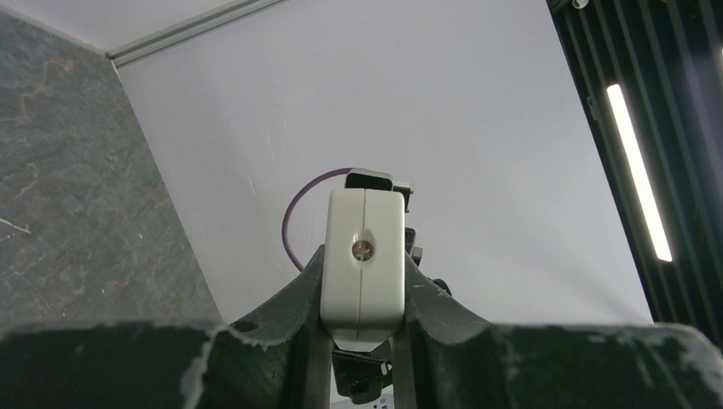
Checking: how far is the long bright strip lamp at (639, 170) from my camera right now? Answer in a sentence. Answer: In camera coordinates, the long bright strip lamp at (639, 170) has a depth of 87.7 in.
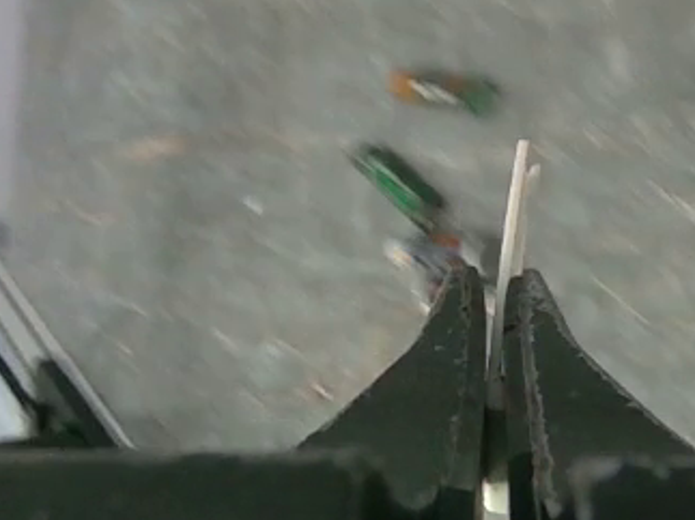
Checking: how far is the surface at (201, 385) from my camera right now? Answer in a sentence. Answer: In camera coordinates, the surface at (201, 385) has a depth of 17.6 in.
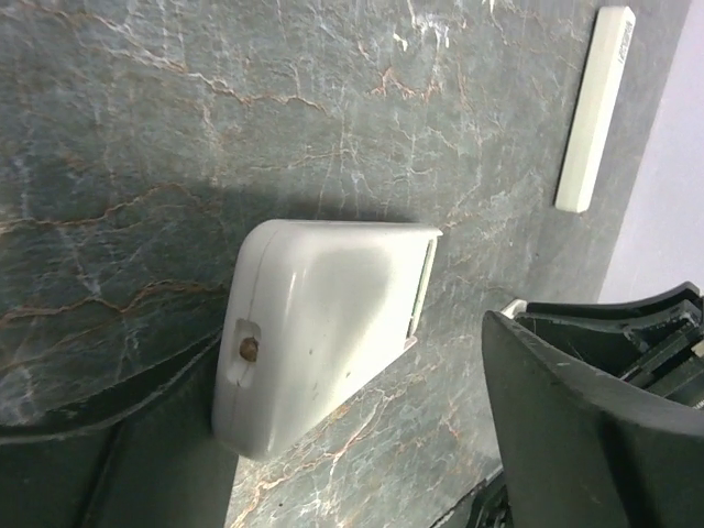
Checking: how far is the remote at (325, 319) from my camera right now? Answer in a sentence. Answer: In camera coordinates, the remote at (325, 319) has a depth of 4.7 in.
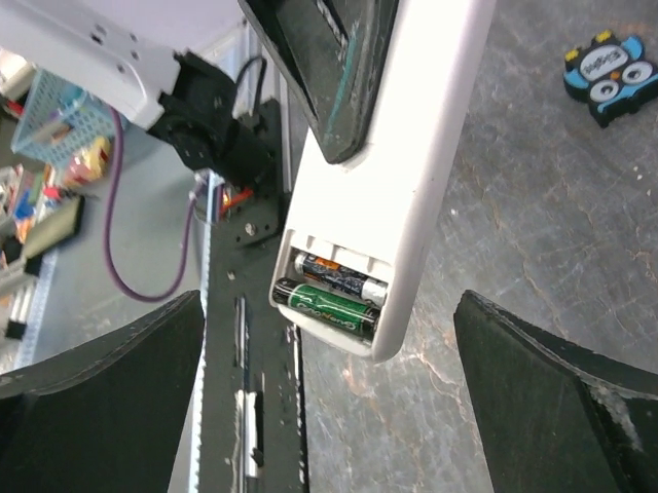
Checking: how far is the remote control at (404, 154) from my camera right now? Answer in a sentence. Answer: In camera coordinates, the remote control at (404, 154) has a depth of 5.2 in.
